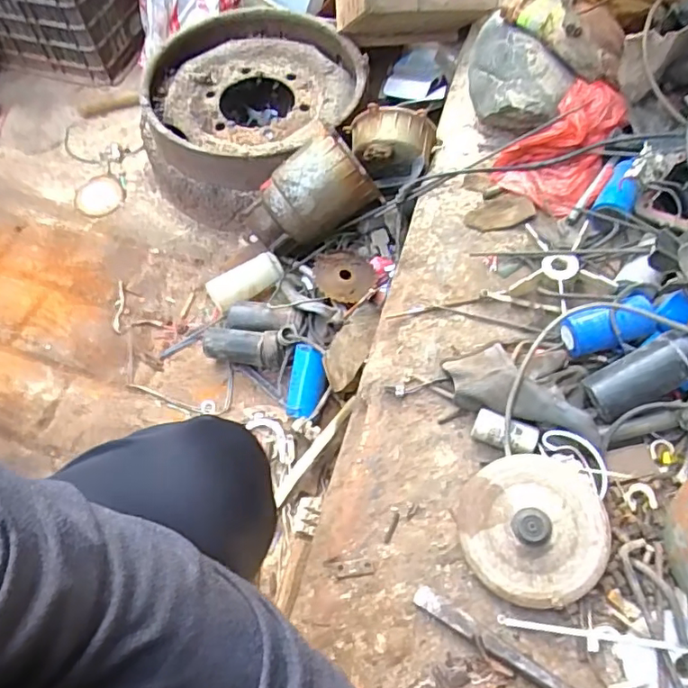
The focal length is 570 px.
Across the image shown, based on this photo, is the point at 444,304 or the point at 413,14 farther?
the point at 413,14

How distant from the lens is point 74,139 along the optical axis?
1.235 metres

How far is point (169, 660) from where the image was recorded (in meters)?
0.273

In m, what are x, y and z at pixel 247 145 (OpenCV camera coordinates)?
(-0.172, -0.353, 1.005)

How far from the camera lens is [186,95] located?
1079mm

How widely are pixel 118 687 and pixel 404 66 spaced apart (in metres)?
1.177

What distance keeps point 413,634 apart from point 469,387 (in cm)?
26.4

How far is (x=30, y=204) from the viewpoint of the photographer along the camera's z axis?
1117 millimetres

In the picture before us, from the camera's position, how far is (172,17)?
135.2 cm

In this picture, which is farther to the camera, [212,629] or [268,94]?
[268,94]

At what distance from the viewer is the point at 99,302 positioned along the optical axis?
0.986m

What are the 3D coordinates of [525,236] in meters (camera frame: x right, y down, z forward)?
(0.251, -0.149, 0.781)

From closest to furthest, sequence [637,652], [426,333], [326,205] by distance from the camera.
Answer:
[637,652] → [426,333] → [326,205]

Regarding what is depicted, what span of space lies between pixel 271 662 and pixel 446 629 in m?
0.316

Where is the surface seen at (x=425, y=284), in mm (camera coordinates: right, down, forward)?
(113, -83, 782)

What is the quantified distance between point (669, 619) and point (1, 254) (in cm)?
115.2

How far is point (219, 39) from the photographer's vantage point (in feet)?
3.669

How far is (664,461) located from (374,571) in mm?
348

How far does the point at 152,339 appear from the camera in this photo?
941 mm

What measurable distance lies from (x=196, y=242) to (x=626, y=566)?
847 millimetres

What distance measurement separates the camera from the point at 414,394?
0.694m

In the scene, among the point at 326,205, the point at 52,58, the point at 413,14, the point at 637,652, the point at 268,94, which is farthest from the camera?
the point at 52,58

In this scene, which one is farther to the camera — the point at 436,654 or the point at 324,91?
the point at 324,91
